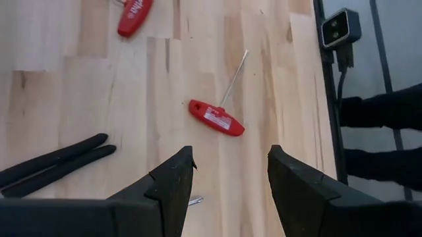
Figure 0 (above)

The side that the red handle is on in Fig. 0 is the left.
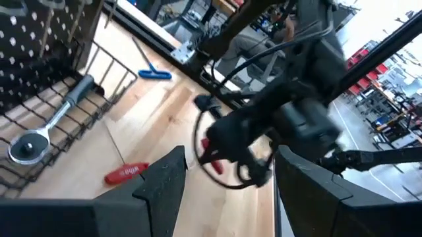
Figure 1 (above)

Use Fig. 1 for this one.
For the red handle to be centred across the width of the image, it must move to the right.
